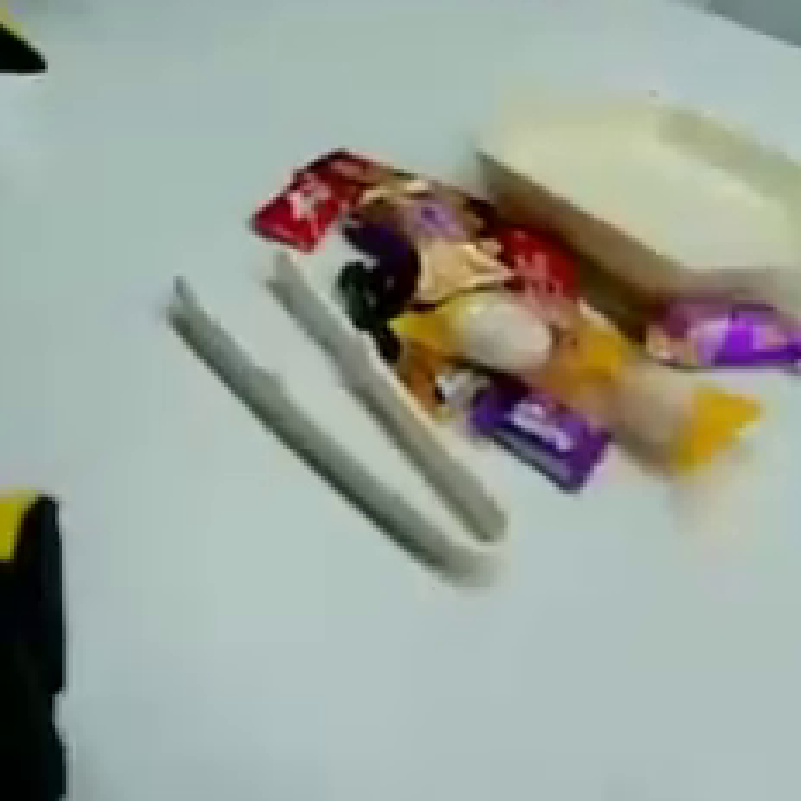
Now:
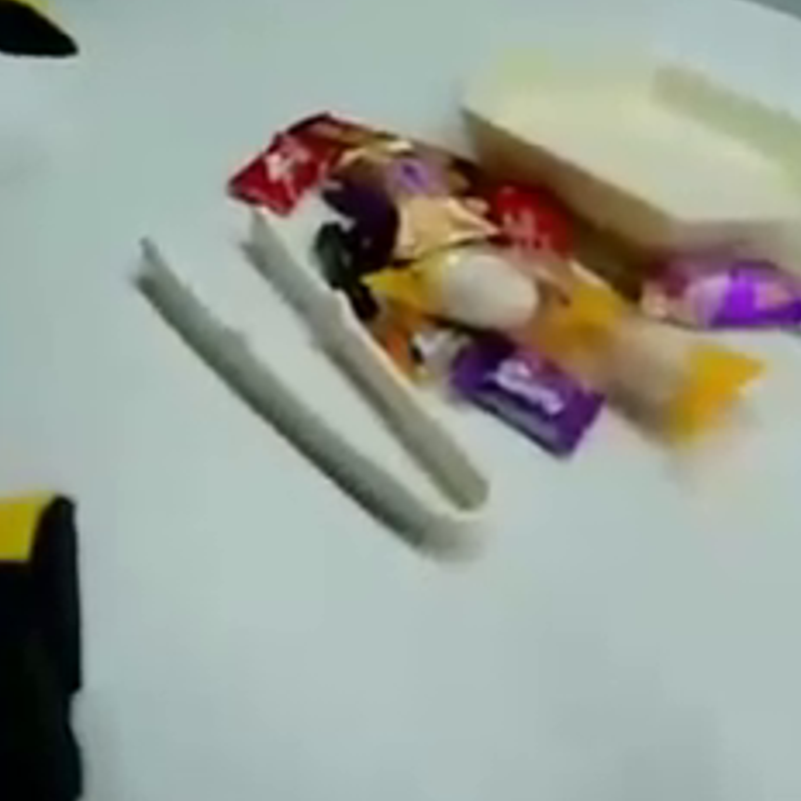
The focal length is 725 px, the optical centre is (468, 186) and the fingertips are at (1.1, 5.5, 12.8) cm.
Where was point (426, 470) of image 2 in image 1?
[449, 505]
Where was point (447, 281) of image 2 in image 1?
[468, 329]
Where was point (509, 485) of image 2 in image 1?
[524, 518]
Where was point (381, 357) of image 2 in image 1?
[405, 396]
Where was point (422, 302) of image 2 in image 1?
[443, 346]
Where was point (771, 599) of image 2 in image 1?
[764, 623]
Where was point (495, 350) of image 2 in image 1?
[511, 391]
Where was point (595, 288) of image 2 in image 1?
[602, 330]
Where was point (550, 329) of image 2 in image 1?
[562, 373]
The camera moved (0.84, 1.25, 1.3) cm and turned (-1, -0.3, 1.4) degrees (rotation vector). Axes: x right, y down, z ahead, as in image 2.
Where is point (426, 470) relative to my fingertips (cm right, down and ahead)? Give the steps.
Match in image 1: (449, 505)
Lens distortion: large, but it mostly cancels out here
Without the rotation = (449, 505) rotated by (1, 0.3, -1.4) degrees = (461, 490)
Parallax in x = 461 - 426 = 35 px
Pixels from centre = 461 - 468 = -7 px
Depth = (focal length · move right - pixels from centre · move ahead) / parallax = (725 · 0.84 - (-7) · 1.3) / 35 = (609 - (-9.1)) / 35 = 618.1 / 35 = 17.7 cm
Right of the camera ≈ -1.1 cm
Down from the camera ≈ 7.3 cm
Offset = (right, down, depth) - fingertips = (-1.1, 7.3, 17.7) - (1.1, 5.5, 12.8) = (-2.2, 1.8, 4.9) cm
If I closed now, would that point be between the fingertips? no
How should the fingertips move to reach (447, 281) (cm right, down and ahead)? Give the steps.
Match in image 1: (468, 329)
Lens distortion: small
Without the rotation = (468, 329) rotated by (1, 0.3, -1.4) degrees = (475, 316)
Parallax in y = 316 - 281 = 35 px
Pixels from centre = 316 - 186 = 130 px
Depth = (focal length · move down - pixels from centre · move ahead) / parallax = (725 · 1.25 - 130 · 1.3) / 35 = (906.25 - 169) / 35 = 737.25 / 35 = 21.1 cm
Right of the camera = (x - centre x) · depth / focal length = (447 - 468) · 21.1 / 725 = -0.6 cm
Down from the camera = (y - centre y) · depth / focal length = (281 - 186) · 21.1 / 725 = 2.8 cm
Offset = (right, down, depth) - fingertips = (-0.6, 2.8, 21.1) - (1.1, 5.5, 12.8) = (-1.7, -2.7, 8.3) cm
If I closed now, would that point be between the fingertips? no
